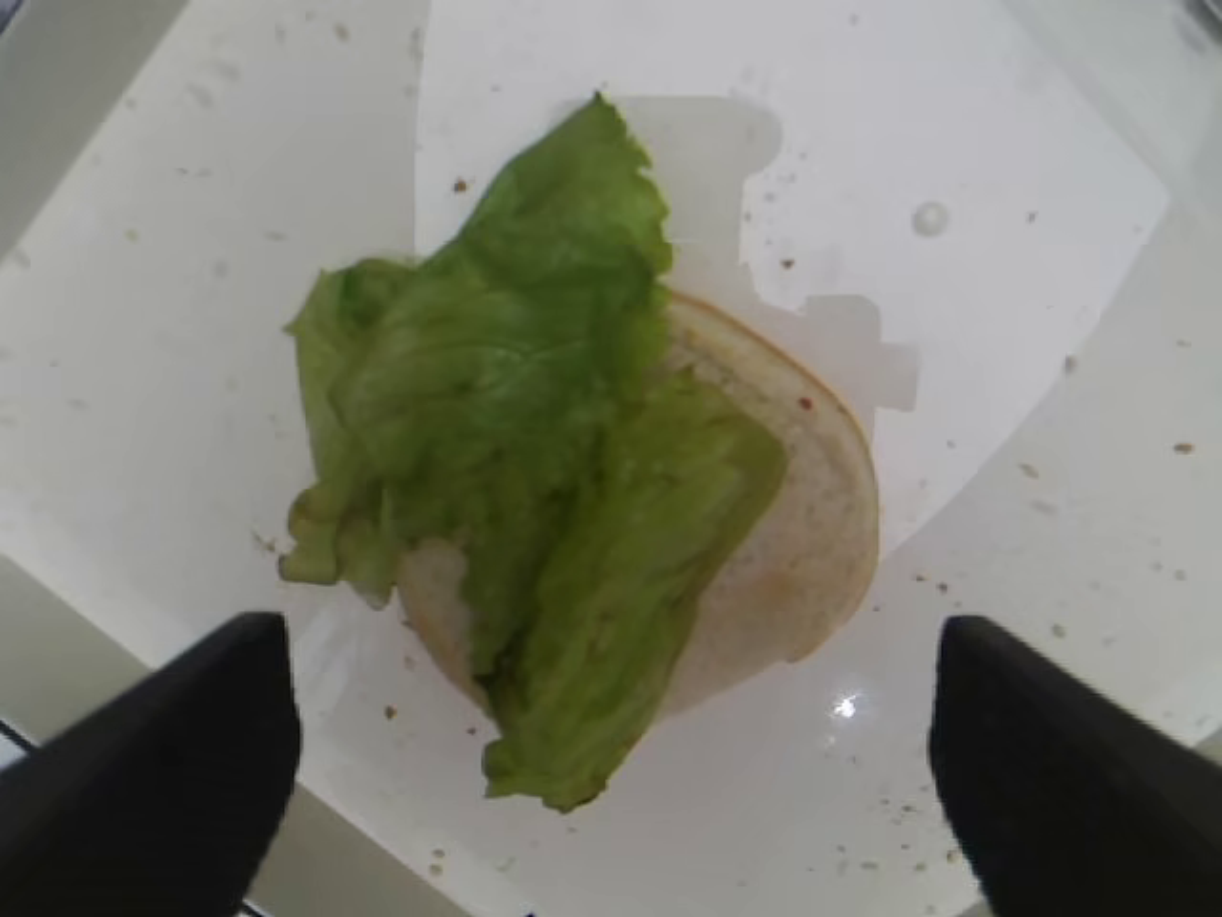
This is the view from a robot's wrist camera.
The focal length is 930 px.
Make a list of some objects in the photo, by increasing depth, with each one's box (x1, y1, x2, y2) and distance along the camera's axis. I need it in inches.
green lettuce leaf: [485, 374, 787, 812]; 5.8 in
white plastic tray: [0, 0, 1222, 917]; 6.4 in
round bread slice: [399, 294, 878, 714]; 6.6 in

